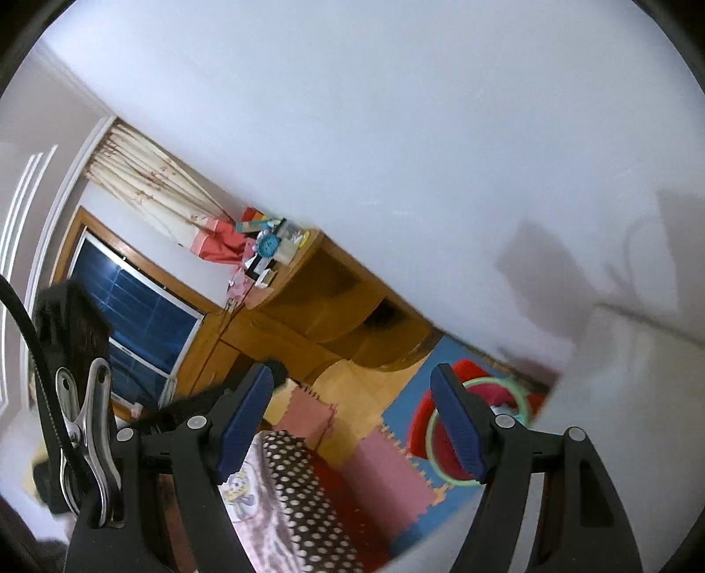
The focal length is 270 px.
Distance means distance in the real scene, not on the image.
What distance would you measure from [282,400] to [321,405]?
475 millimetres

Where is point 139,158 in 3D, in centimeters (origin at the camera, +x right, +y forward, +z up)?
(-153.7, 133.9, 100.2)

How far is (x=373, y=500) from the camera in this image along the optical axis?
105.9cm

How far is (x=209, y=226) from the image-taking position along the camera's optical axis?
158.3 cm

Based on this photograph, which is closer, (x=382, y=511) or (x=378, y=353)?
(x=382, y=511)

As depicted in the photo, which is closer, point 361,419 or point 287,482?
point 287,482

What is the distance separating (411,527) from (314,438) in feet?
3.139

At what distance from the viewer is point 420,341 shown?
132.2 cm

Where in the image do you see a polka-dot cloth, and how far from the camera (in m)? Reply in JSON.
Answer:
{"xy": [304, 494], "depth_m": 0.827}

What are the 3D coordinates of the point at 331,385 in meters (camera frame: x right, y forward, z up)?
(-0.143, 1.835, -0.619)

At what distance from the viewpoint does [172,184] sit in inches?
59.07

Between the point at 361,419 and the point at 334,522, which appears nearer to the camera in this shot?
the point at 334,522

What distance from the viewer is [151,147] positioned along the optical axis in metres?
1.371

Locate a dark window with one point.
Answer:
[132, 318]

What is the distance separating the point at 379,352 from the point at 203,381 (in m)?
1.236

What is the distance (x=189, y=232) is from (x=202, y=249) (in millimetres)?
169

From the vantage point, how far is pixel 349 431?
1.463m

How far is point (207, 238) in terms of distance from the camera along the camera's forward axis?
156.5 centimetres

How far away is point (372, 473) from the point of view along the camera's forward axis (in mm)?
1176
